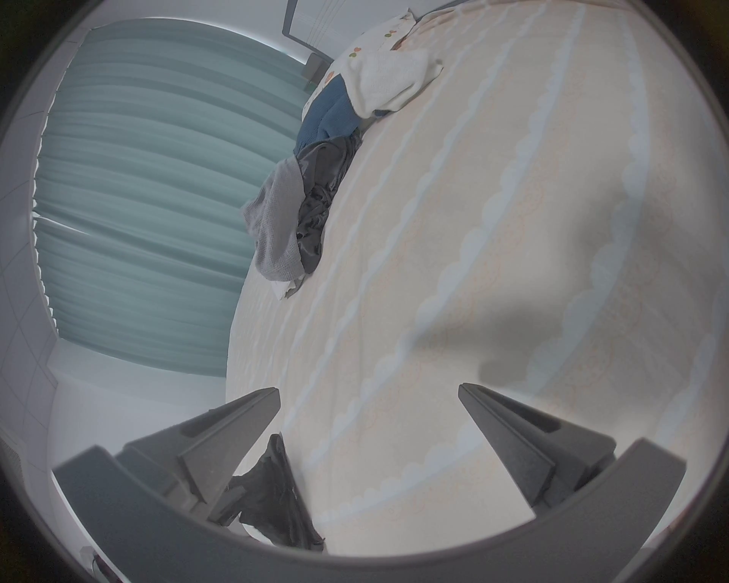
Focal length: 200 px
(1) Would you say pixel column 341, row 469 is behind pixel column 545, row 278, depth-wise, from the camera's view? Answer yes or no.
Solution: Yes.
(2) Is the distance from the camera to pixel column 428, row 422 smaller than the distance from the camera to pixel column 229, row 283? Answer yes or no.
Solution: Yes.
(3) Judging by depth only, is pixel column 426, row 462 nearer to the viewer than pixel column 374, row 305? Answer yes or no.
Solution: Yes.
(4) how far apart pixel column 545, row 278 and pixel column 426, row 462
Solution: 13.5 centimeters.
